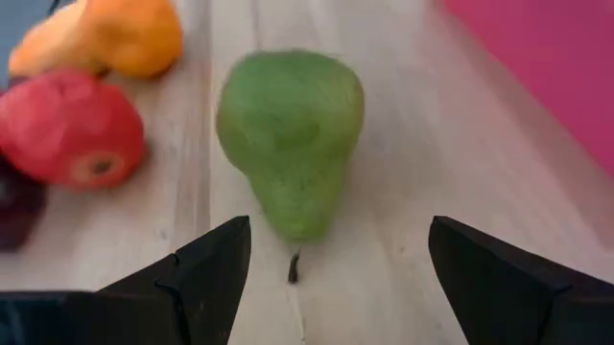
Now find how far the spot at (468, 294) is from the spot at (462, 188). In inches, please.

about 3.9 in

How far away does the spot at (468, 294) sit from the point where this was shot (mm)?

about 81 mm

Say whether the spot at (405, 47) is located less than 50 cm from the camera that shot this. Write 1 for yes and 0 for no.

1

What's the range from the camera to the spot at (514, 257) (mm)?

about 71 mm

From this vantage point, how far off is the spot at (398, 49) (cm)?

about 23.8 cm

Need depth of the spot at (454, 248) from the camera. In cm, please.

about 8.7 cm

